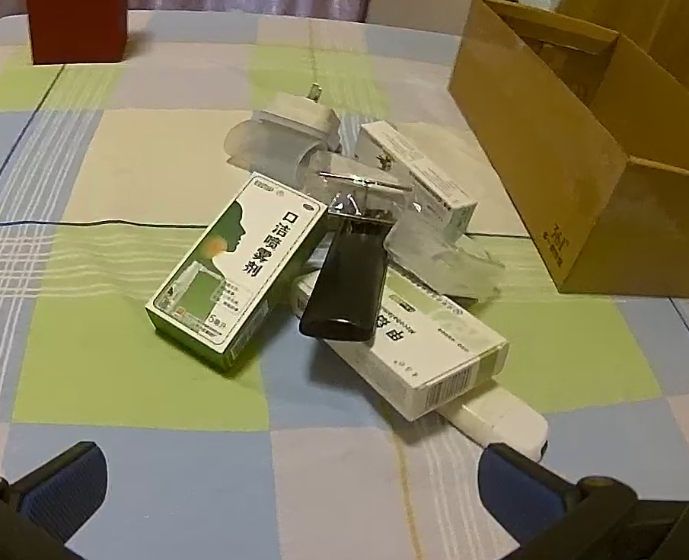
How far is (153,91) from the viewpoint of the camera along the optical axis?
538 mm

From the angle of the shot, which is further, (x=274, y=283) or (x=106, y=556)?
(x=274, y=283)

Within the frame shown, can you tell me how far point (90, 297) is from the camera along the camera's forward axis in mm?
342

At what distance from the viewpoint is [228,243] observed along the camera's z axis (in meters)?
0.33

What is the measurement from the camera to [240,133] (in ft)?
1.50

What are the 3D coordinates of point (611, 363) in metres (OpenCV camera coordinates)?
(0.201, 0.059, 0.389)

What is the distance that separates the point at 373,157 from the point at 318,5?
1.26 m

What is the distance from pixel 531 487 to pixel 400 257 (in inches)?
11.45

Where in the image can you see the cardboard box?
(581, 180)

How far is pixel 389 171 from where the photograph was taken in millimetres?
469

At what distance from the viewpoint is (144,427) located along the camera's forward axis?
0.939 ft

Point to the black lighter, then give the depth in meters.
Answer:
[346,284], 0.327 meters

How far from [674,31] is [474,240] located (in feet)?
2.56

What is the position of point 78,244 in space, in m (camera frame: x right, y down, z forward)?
(-0.189, -0.027, 0.372)

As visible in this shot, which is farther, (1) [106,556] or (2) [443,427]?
(2) [443,427]

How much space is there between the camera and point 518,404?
12.83 inches

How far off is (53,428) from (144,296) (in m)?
0.11

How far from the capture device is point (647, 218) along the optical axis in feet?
1.26

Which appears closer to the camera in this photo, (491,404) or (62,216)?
(491,404)
